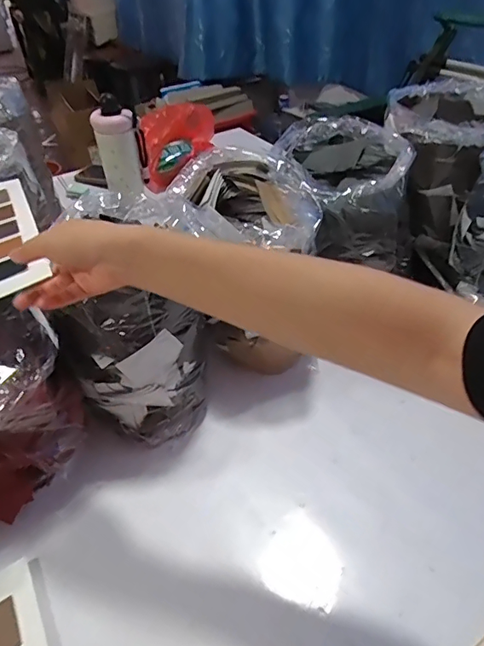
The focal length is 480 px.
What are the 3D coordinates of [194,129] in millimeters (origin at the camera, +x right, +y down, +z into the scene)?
(-116, -475, 1170)

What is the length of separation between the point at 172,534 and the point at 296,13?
259.4cm

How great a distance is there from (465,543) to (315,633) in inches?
6.91

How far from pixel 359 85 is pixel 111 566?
254.9cm

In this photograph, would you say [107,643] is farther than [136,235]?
Yes

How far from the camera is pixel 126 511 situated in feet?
1.689

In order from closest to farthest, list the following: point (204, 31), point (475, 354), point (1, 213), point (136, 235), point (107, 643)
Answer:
point (475, 354) → point (136, 235) → point (107, 643) → point (1, 213) → point (204, 31)

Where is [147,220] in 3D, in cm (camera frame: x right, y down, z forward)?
(-12.0, -13.1, 60.5)

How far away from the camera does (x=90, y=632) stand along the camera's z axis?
429 mm

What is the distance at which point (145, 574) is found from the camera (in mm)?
466

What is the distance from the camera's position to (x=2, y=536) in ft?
1.656

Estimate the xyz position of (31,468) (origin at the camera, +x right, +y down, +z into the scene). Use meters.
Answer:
(-0.228, 0.157, 0.513)

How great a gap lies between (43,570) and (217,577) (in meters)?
0.175

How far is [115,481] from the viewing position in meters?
0.542

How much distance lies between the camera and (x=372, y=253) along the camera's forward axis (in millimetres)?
653

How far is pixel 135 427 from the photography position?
57.4cm

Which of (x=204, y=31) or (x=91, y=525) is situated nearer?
(x=91, y=525)

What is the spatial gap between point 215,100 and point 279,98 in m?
0.528

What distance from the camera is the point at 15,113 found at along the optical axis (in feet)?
2.849

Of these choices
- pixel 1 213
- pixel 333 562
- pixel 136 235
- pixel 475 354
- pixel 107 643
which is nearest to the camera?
pixel 475 354

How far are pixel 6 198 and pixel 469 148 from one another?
650mm

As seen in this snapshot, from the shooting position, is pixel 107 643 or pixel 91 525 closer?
pixel 107 643

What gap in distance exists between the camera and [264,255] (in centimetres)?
32.4
